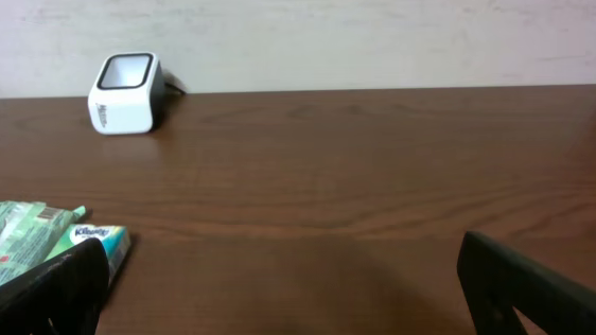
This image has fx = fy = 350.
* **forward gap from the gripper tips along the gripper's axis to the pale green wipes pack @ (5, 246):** 145 mm.
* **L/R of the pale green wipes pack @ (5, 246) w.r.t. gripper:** Left.
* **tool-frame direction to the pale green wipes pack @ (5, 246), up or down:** Down.
